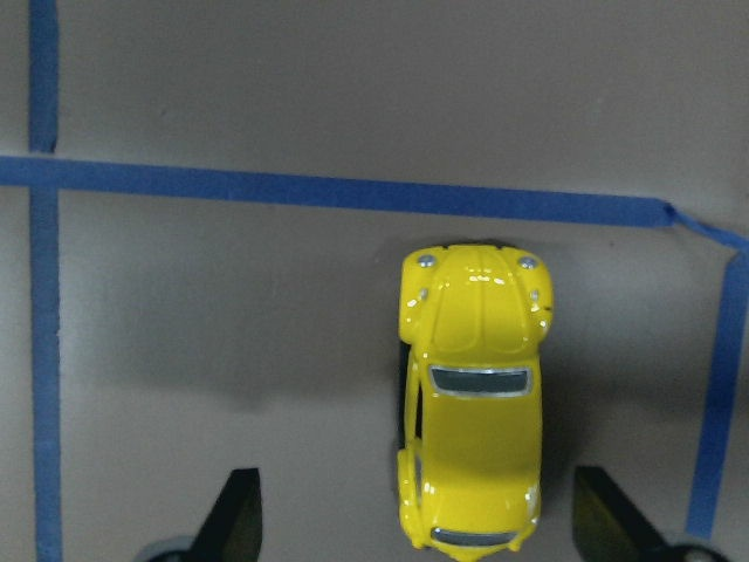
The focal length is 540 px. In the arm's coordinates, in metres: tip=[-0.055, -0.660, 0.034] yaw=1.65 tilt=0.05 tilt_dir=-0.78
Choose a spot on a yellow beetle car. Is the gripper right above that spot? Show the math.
Yellow beetle car: pixel (476, 301)
Going straight down, the gripper lands at: (418, 467)
Gap right in the image ≈ 0.018 m
Gap up in the image ≈ 0.051 m
Image right, in the arm's axes = (cos(yaw), sin(yaw)) = (cos(1.65), sin(1.65)) = (-0.079, 0.997)
Image up, in the arm's axes = (-sin(yaw), cos(yaw)) = (-0.997, -0.079)
Move = gap right × image right + gap up × image up = 0.018 × (-0.079, 0.997) + 0.051 × (-0.997, -0.079) = (-0.052, 0.014) m
Goal = tip + move = (-0.055, -0.660) + (-0.052, 0.014) = (-0.107, -0.646) m
Length of the move = √((-0.052)² + 0.014²) = 0.054 m
Lined up (within 0.02 m)? 0.054 ≥ 0.02, so no
